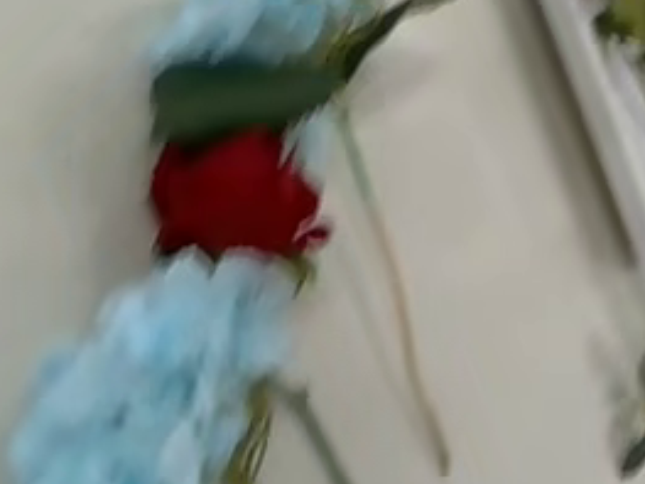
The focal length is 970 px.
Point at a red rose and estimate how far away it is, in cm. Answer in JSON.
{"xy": [241, 192], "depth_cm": 43.0}
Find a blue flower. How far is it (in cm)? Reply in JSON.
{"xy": [114, 465], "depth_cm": 35.0}
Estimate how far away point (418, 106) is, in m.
0.61
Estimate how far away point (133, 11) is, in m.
0.50
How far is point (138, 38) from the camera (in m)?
0.50
